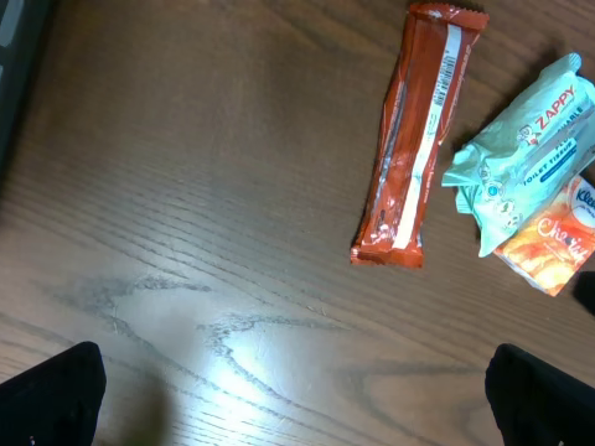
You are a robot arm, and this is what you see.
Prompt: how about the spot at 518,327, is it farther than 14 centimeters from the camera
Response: Yes

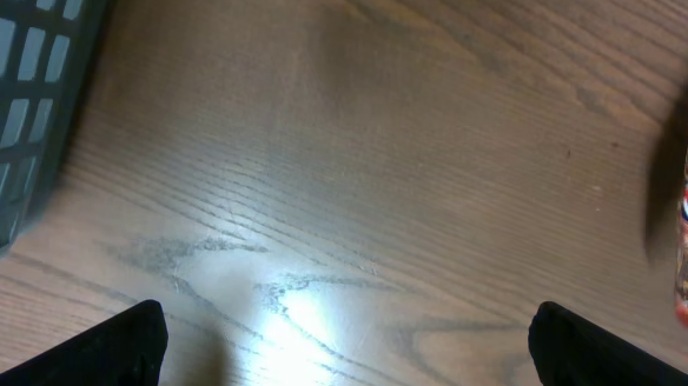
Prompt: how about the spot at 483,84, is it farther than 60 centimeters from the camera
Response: No

